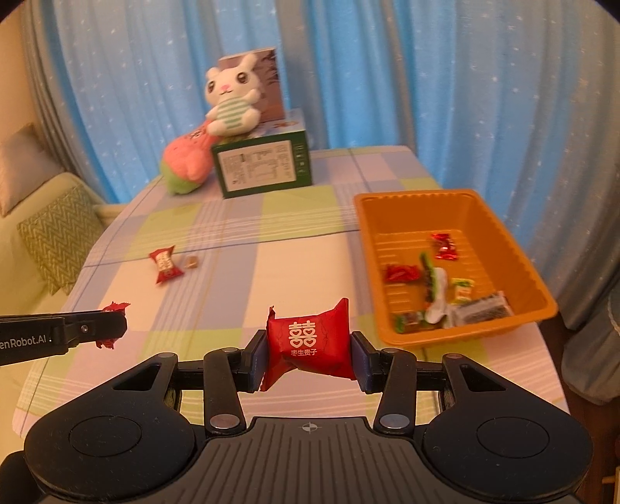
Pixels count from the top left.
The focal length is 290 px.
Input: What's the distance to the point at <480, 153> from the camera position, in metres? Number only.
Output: 0.716
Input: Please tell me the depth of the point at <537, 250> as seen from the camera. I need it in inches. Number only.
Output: 35.0
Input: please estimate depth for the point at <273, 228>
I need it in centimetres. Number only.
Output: 51.5
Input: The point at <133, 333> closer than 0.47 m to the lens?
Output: yes
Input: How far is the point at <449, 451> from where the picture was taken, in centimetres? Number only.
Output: 4.4
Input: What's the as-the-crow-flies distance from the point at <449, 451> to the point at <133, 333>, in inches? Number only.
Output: 17.3
